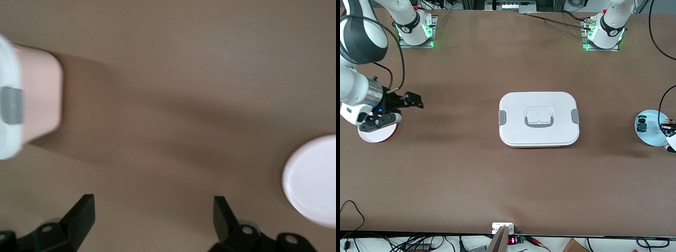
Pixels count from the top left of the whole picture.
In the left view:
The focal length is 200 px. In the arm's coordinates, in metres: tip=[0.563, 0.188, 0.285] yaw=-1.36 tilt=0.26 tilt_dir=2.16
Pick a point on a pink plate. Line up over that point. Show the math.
Pink plate: at (315, 181)
Spot straight below the gripper: (195, 126)
Error right in the image ≈ 0.244 m
Error up in the image ≈ -0.103 m
Image right, in the arm's axes = (cos(yaw), sin(yaw)) = (cos(-1.36), sin(-1.36)) = (0.209, -0.978)
Image up, in the arm's axes = (-sin(yaw), cos(yaw)) = (0.978, 0.209)
Move = error right × image right + error up × image up = 0.244 × (0.209, -0.978) + (-0.103) × (0.978, 0.209) = (-0.050, -0.260) m
Goal = tip + move = (0.563, 0.188) + (-0.050, -0.260) = (0.513, -0.072) m
Length of the move = √((-0.050)² + (-0.260)²) = 0.265 m
Lined up before moving (within 0.02 m)? 0.265 ≥ 0.02, so no
